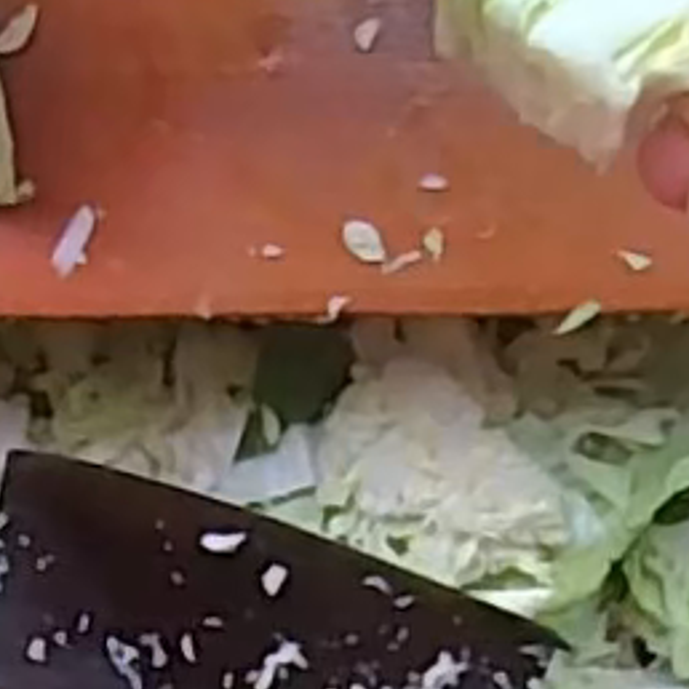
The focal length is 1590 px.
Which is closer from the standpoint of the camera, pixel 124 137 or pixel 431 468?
pixel 124 137

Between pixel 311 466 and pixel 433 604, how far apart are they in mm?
58

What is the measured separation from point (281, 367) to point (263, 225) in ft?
0.326

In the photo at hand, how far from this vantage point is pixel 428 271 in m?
0.407

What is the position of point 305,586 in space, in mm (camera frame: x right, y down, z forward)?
(-12, 72, 470)

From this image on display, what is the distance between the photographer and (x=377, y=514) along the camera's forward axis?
0.480 metres

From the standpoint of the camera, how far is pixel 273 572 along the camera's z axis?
47.0cm

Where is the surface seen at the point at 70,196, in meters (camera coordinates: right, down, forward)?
(-0.071, -0.038, 0.414)

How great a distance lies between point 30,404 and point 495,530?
0.156m

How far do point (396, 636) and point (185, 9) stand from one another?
0.191 m

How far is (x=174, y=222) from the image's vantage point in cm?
41.2

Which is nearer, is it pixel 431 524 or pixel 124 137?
pixel 124 137

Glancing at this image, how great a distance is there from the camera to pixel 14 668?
474 mm

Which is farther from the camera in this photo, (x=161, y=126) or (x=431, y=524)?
(x=431, y=524)

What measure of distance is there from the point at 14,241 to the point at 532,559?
0.186m

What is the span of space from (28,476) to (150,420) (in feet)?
0.170

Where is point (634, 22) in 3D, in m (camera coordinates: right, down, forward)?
(0.038, -0.042, 0.211)

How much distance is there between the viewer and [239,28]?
16.35 inches

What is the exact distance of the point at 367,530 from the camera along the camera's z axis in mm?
489

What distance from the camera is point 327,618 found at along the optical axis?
47.2 cm

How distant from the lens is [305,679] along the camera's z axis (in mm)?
473
